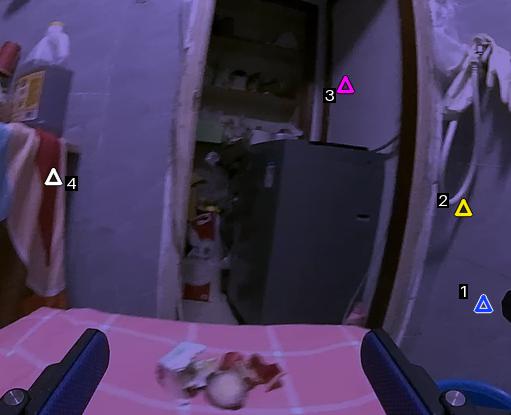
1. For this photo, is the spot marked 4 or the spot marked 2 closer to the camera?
spot marked 4
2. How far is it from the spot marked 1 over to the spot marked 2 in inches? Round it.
12
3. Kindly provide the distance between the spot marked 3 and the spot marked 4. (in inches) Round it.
65
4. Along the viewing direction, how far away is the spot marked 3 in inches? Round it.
65
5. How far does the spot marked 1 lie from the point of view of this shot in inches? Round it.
26
